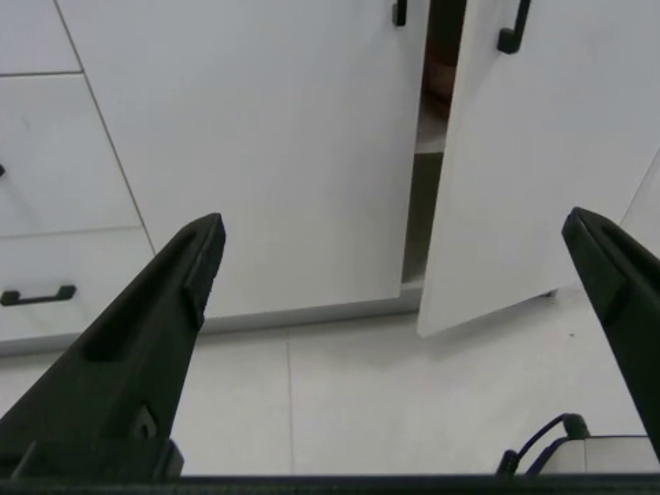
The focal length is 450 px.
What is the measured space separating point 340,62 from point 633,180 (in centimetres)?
50.5

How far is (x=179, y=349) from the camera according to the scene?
10.1cm

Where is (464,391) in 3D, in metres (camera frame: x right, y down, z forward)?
(0.238, 0.255, 0.780)

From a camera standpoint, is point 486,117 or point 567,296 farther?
point 567,296

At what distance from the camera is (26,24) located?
0.492 m

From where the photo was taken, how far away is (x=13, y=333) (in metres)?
0.781

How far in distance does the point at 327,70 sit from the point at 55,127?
0.328 metres

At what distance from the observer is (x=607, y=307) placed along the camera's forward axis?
10.3 centimetres

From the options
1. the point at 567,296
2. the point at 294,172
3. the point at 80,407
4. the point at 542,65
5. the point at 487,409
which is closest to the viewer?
the point at 80,407

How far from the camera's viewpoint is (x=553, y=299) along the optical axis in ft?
3.007

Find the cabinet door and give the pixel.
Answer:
(560,151)

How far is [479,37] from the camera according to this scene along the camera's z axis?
455mm

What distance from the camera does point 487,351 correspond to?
0.836 meters

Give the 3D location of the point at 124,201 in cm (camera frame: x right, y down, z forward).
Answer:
(-27.4, -6.1, 63.1)

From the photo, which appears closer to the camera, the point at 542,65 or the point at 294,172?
the point at 542,65

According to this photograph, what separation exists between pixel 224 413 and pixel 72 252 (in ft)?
1.136

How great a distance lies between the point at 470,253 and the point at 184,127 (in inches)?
16.87

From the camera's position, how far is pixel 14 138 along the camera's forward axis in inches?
22.37
